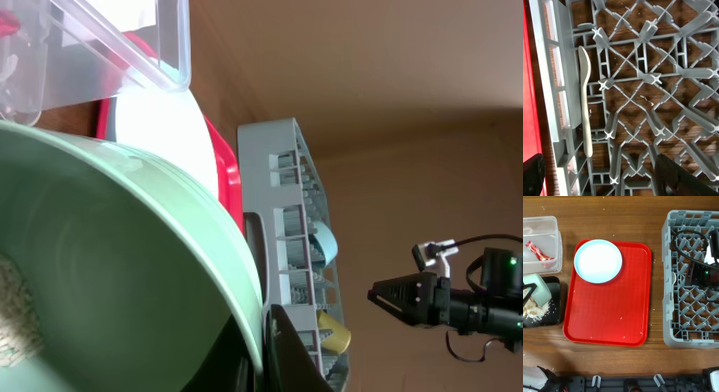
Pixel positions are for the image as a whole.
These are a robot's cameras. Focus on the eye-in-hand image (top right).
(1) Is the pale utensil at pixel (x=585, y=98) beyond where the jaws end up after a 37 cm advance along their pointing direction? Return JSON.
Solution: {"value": false}
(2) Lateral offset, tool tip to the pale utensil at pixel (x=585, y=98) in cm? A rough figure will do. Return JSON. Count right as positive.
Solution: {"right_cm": -2}
